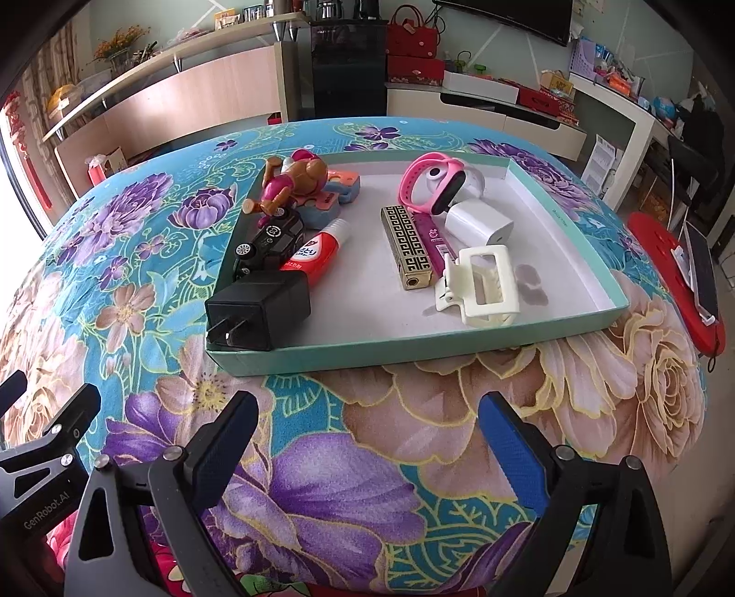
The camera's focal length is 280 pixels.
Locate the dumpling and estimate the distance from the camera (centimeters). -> I can't answer that: there isn't a dumpling in the photo.
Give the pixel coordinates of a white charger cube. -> (480,223)
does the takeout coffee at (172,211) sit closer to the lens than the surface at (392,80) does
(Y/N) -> I can't tell, because I don't see any takeout coffee.
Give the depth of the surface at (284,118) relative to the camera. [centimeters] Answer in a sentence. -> The camera depth at the surface at (284,118) is 83.8 centimeters.
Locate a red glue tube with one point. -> (317,253)
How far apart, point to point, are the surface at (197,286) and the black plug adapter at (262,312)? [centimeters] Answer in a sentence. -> Measured point to point, the surface at (197,286) and the black plug adapter at (262,312) are 11.6 centimeters apart.
